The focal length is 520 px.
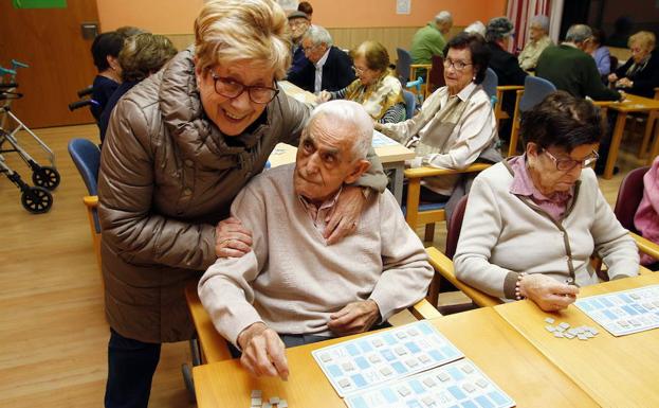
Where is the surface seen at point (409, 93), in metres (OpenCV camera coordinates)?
(0.55, -0.76, 3.58)

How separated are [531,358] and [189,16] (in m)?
6.83

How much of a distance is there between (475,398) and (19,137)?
6196 millimetres

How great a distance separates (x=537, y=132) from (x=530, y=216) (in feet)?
0.88

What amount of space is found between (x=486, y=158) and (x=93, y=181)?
1.95 m

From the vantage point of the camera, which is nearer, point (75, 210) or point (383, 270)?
point (383, 270)

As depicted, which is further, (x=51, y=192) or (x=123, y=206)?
(x=51, y=192)

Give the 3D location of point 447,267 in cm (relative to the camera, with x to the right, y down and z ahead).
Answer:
(39, 21, 170)

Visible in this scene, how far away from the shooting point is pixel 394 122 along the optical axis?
3178mm

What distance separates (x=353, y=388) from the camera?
1.06m

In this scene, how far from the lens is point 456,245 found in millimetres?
1832

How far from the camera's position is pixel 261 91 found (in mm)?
1194

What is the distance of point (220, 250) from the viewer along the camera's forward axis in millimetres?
1327

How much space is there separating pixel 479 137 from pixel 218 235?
1.82 meters

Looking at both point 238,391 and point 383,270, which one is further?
point 383,270

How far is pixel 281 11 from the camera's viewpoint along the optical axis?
117 centimetres

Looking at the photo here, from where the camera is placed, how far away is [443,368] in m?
1.13

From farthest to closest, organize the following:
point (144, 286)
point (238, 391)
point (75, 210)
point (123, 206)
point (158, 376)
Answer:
point (75, 210)
point (158, 376)
point (144, 286)
point (123, 206)
point (238, 391)

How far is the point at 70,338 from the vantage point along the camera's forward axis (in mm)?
2473

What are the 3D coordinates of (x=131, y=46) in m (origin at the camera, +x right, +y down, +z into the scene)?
(-0.90, -0.71, 2.35)

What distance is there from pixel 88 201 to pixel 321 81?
2.52 m

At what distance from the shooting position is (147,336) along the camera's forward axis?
5.11ft

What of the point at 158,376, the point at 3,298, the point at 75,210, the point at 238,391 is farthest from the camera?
the point at 75,210
